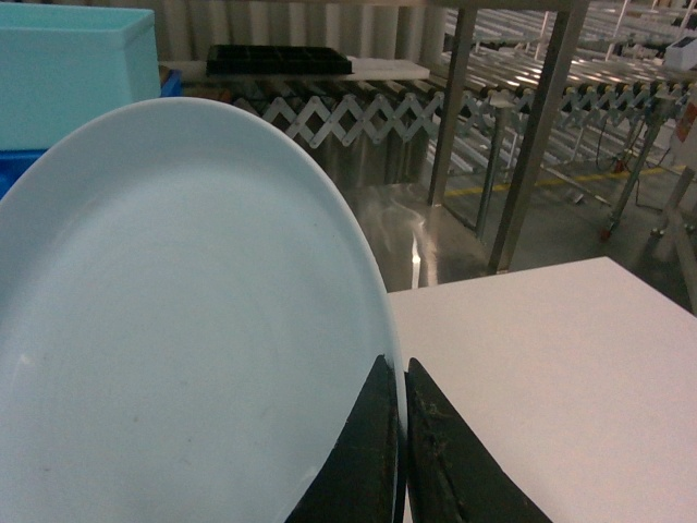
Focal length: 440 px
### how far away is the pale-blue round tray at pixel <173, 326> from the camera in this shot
Approximately 13.5 cm

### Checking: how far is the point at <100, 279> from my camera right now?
Approximately 14.9 cm

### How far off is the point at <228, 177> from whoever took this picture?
Approximately 13.4 cm

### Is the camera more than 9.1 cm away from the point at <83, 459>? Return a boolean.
True

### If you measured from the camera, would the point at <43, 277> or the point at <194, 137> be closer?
The point at <194, 137>

